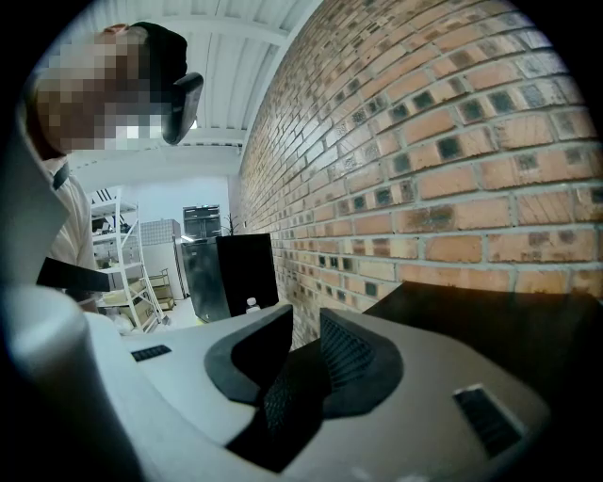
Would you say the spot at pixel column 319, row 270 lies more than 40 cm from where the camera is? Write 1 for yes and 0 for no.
1
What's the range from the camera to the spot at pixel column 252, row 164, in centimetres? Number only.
140.6
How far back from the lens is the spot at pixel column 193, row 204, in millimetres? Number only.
2811
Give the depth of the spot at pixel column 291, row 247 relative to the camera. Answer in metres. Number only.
0.790
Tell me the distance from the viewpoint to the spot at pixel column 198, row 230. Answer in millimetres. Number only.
2941
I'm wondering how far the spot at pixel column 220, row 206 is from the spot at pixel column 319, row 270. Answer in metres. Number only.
3.421
